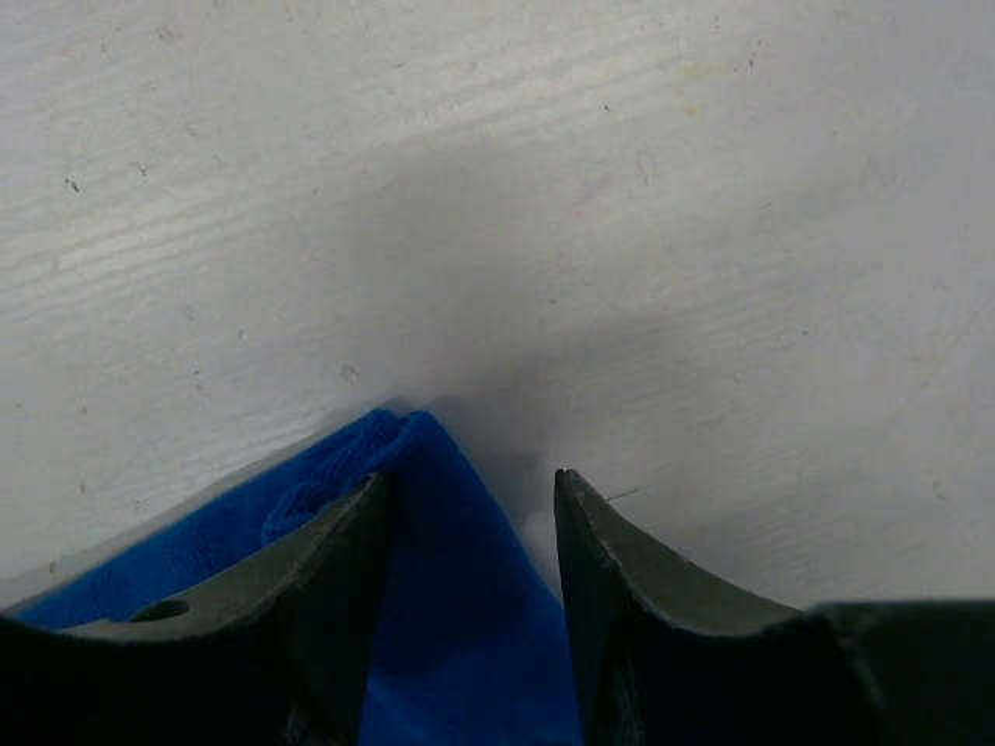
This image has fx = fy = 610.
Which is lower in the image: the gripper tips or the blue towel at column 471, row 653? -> the blue towel at column 471, row 653
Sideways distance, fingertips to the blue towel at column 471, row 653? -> left by 0.1 inches
